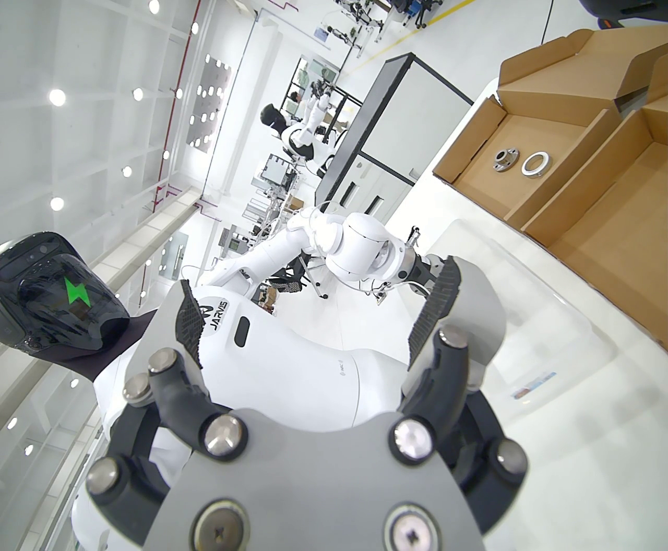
Q: Along the viewing direction, how far away is the point at <358, 203> (cm)?
A: 108.1cm.
Q: Is distance camera to the point at <566, 226> smaller than 25cm? Reply YES or NO.
A: NO.
Q: Estimate how far from the lens the point at <256, 84> is. Give it in cm.
A: 449.8cm.
Q: I'd like the distance from the camera to the point at <583, 313>. Give it in cm.
A: 31.3cm.
Q: Length of the straight line joining the point at <342, 232> and the point at <566, 226> (cm)?
A: 35.4cm.
